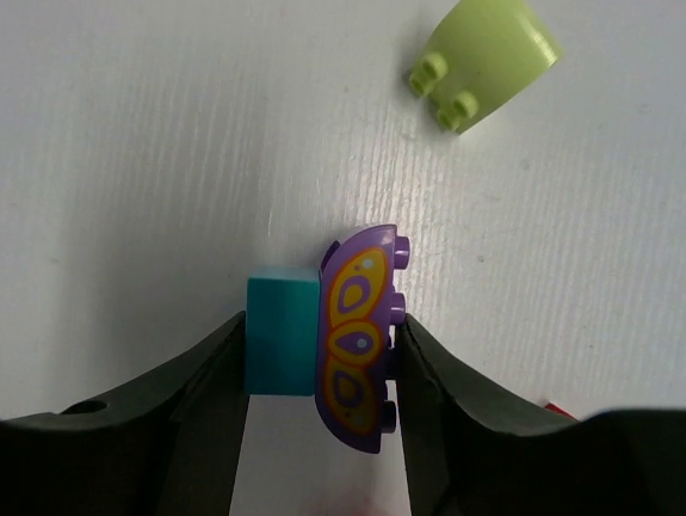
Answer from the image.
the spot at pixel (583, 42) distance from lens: 18 centimeters
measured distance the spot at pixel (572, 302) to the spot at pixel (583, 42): 10 centimeters
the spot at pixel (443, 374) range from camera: 9 centimeters
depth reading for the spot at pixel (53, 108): 17 centimeters
